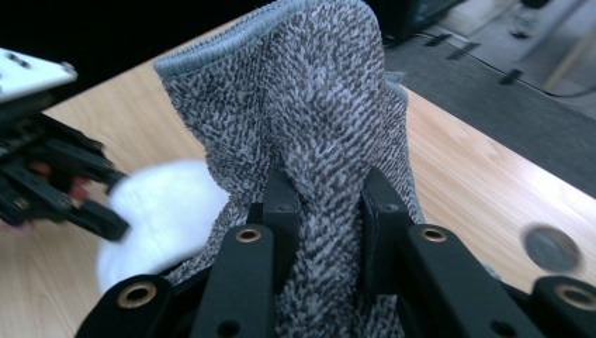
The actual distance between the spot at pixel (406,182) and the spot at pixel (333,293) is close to 6.7cm.
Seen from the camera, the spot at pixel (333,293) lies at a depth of 7.8cm.
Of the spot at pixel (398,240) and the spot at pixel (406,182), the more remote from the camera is the spot at pixel (406,182).
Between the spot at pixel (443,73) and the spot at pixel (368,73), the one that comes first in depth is the spot at pixel (368,73).
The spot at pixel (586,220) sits 30.2cm from the camera.
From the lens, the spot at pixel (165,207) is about 22.7cm away.
